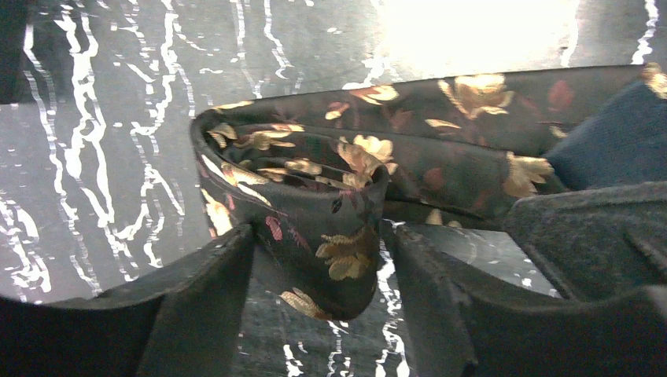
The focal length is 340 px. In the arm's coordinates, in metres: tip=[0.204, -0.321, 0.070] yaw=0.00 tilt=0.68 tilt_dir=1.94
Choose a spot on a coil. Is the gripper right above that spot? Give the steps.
Coil: at (315, 196)
Going straight down, the gripper lands at: (321, 232)
Gap right in the picture ≈ 0.004 m
Gap up in the picture ≈ 0.022 m
Picture right, in the arm's axes = (cos(yaw), sin(yaw)) = (cos(0.00), sin(0.00)) = (1.000, 0.000)
Picture up, in the arm's axes = (-sin(yaw), cos(yaw)) = (0.000, 1.000)
Move = gap right * picture right + gap up * picture up = 0.004 * (1.000, 0.000) + 0.022 * (0.000, 1.000) = (0.004, 0.022) m
Goal = tip + move = (0.204, -0.321) + (0.004, 0.022) = (0.208, -0.299) m
Distance to move = sqrt(0.004^2 + 0.022^2) = 0.022 m
Lined up (within 0.02 m)? 0.022 >= 0.02, so no
